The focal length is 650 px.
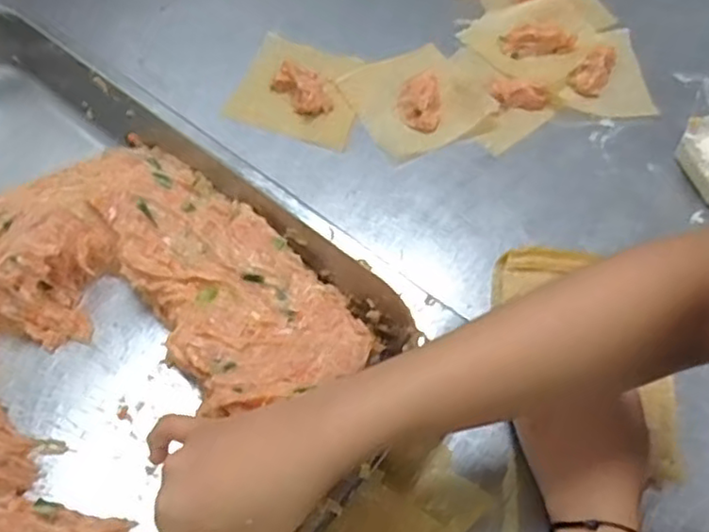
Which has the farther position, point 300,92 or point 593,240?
point 300,92

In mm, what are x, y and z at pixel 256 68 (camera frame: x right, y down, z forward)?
(-92, -187, 614)

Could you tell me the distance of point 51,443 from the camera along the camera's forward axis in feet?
1.38

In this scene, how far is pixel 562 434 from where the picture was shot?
383 mm

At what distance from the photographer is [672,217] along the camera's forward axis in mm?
549

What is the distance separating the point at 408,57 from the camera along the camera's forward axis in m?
0.62

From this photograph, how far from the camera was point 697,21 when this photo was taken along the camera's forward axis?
674 millimetres

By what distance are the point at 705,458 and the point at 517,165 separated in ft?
0.89

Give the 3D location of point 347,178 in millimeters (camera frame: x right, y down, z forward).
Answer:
(-6, -74, 555)

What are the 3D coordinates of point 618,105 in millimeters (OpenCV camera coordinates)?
(249, -152, 614)

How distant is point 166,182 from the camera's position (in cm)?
48.9

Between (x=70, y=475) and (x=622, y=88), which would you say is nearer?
(x=70, y=475)

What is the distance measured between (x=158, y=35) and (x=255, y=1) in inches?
4.10

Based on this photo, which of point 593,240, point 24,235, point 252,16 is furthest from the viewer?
point 252,16

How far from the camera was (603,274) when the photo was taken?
322mm

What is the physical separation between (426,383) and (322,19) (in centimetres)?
47.9

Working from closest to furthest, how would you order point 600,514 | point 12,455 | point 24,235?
point 600,514
point 12,455
point 24,235

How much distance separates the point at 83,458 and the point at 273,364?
5.38 inches

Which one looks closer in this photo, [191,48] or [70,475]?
[70,475]

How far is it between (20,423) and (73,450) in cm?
4.1

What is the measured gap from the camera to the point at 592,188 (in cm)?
56.0

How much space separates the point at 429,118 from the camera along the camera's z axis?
1.909 feet

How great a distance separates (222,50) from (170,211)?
23.2 centimetres
